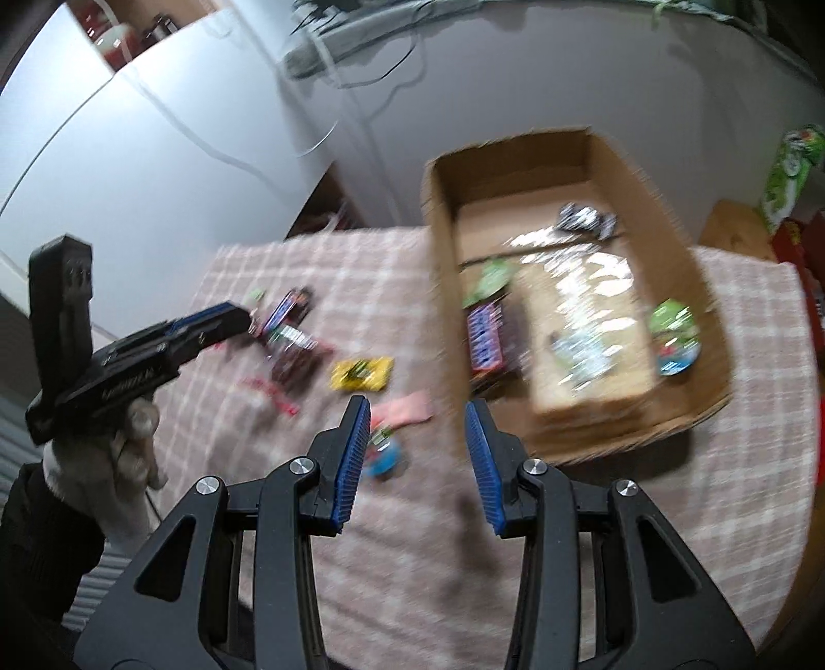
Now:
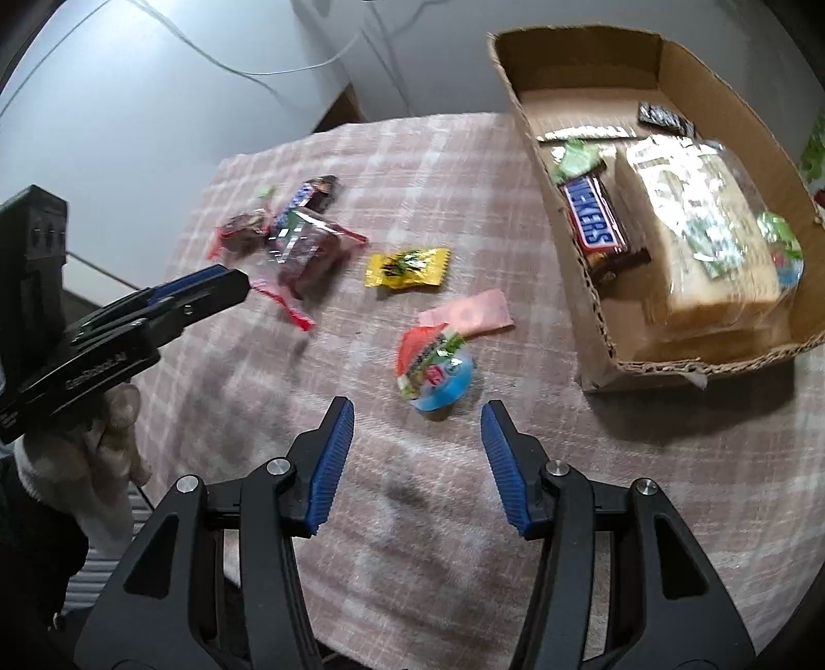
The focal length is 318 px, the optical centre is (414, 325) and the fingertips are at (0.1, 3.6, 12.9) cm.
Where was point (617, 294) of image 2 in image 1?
[507, 394]
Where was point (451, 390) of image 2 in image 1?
[385, 463]
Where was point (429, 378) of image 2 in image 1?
[371, 454]
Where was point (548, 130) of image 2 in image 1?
[475, 248]
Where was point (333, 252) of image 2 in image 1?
[310, 357]
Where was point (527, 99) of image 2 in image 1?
[463, 215]
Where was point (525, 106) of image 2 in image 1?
[460, 224]
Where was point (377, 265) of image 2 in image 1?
[341, 369]
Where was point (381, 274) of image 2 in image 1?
[343, 377]
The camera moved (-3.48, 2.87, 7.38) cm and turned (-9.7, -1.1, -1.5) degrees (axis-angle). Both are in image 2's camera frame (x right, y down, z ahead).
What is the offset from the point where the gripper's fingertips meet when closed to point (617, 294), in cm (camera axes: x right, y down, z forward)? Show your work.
Same point in image 1: (507, 394)
Lens distortion: too large to triangulate
Depth ≈ 13.6 cm
Right of the camera ≈ 10.2 cm
Down from the camera ≈ -1.6 cm
From the fingertips = (right, down, depth) − fingertips = (10.2, -1.6, 13.6) − (0.1, 3.6, 12.9) = (10.1, -5.2, 0.7) cm
Would the fingertips close on that exact spot? no
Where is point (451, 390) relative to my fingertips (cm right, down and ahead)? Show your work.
Same point in image 1: (385, 463)
Lens distortion: too large to triangulate
Depth ≈ 14.1 cm
Right of the camera = (x − centre x) × depth ÷ focal length = (451 − 414) × 14.1 ÷ 318 = 1.6 cm
Down from the camera = (y − centre y) × depth ÷ focal length = (390 − 325) × 14.1 ÷ 318 = 2.9 cm
From the fingertips = (right, down, depth) − fingertips = (1.6, 2.9, 14.1) − (0.1, 3.6, 12.9) = (1.5, -0.7, 1.2) cm
Would the fingertips close on that exact spot? maybe
